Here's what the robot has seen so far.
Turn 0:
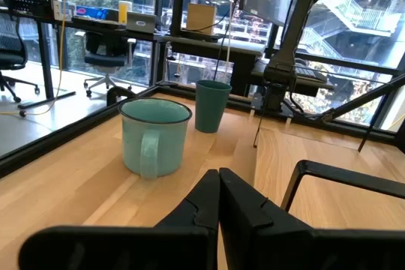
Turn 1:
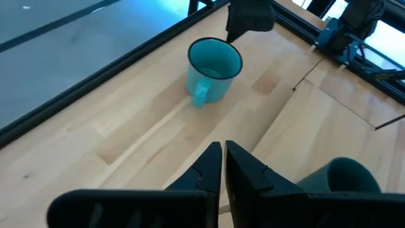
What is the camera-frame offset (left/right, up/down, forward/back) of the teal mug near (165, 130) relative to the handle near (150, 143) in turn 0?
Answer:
18mm right, 17mm up, 14mm forward
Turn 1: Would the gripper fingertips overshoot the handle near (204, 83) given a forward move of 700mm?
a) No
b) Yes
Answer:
b)
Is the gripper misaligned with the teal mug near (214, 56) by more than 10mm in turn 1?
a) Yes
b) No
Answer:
a)
